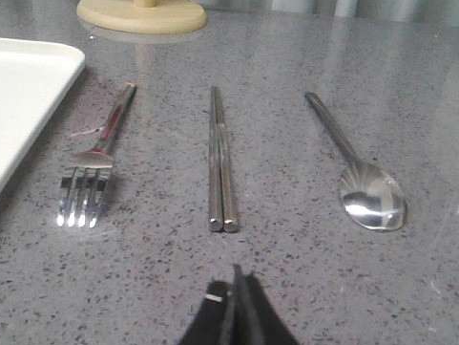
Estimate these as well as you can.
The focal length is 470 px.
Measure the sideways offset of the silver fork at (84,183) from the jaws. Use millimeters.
78 mm to the left

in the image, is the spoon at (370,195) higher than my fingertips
Yes

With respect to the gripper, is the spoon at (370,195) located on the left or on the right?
Right

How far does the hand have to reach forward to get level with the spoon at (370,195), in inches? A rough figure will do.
About 6 in

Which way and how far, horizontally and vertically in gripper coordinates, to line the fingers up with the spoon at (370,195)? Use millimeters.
79 mm to the right; 29 mm down

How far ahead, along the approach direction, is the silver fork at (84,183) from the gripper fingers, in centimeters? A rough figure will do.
About 13 cm

